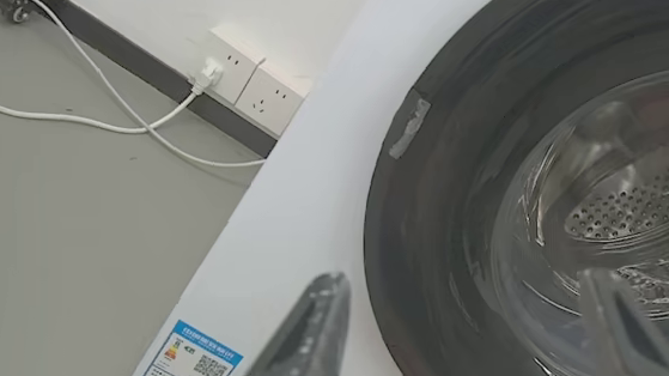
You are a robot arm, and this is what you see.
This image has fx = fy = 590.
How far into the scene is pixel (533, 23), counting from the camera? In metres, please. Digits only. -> 0.363
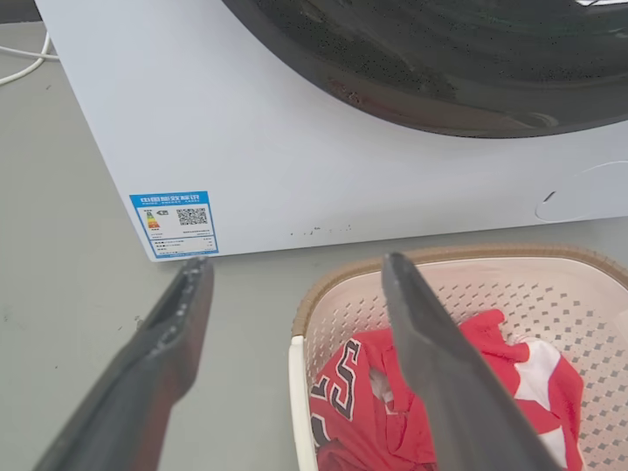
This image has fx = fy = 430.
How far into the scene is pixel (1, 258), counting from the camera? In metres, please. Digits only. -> 0.517
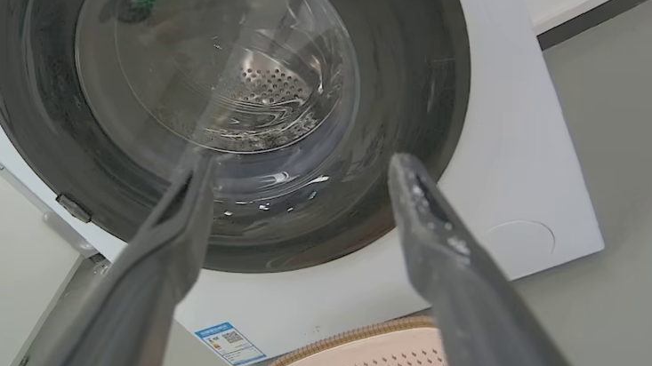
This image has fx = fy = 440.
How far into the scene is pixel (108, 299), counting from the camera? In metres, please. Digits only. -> 0.074
